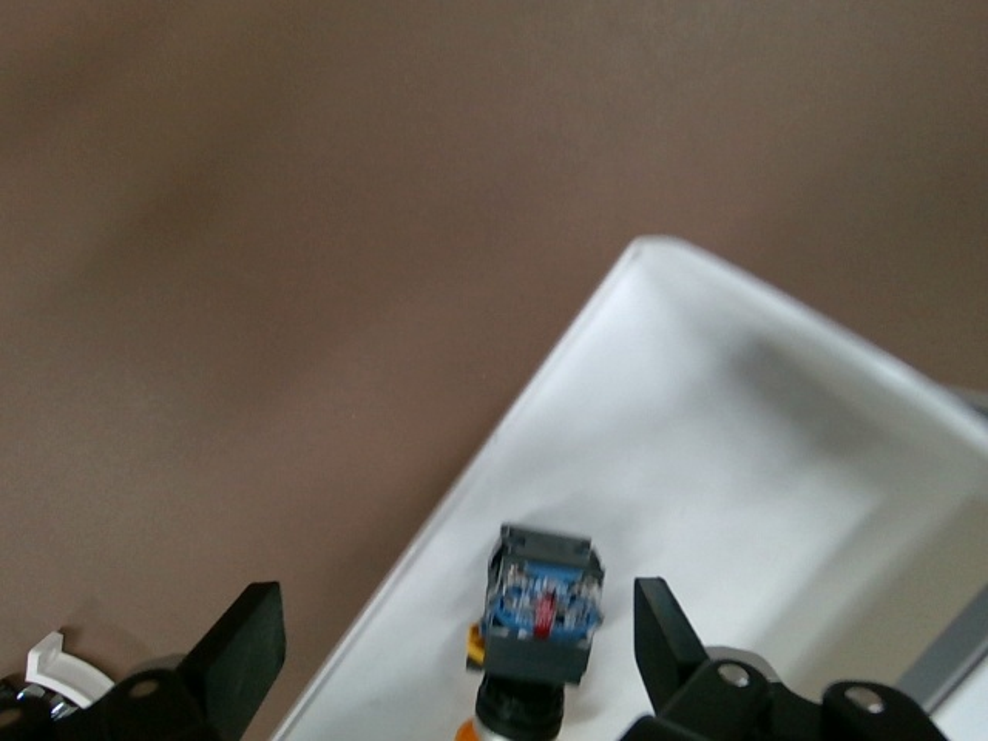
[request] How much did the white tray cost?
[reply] I can't tell the white tray's price from a photo.
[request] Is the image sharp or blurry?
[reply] Somewhat blurry
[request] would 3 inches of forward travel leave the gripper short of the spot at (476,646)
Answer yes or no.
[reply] no
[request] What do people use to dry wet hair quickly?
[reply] A hair dryer
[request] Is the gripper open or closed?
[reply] It's open
